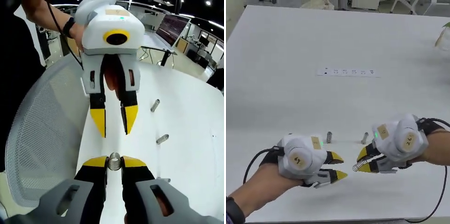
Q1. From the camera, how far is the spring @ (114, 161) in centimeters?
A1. 11.0

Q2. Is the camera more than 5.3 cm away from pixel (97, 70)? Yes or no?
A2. Yes.

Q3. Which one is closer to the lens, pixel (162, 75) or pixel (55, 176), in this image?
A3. pixel (55, 176)

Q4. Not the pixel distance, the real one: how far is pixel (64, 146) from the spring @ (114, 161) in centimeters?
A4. 24.1

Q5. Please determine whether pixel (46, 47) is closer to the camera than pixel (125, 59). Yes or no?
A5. No.

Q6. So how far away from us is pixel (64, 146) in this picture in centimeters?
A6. 28.3

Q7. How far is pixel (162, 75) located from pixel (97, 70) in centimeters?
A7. 49.0

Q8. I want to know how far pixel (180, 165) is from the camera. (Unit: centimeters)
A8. 22.8

